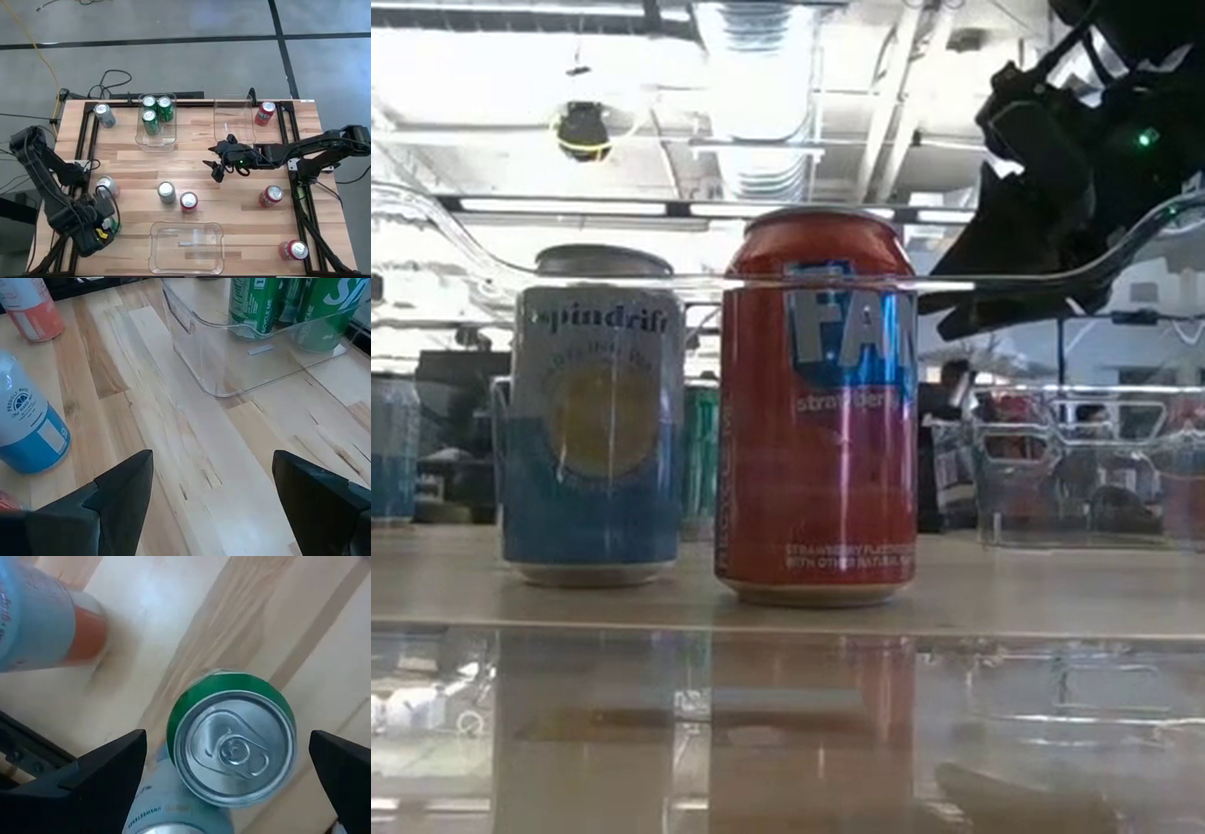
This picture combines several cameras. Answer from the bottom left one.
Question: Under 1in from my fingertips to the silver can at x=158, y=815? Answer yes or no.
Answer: no

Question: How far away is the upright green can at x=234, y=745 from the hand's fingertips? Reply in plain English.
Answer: The gap between the jaw tips and the upright green can at x=234, y=745 is about 0.4cm.

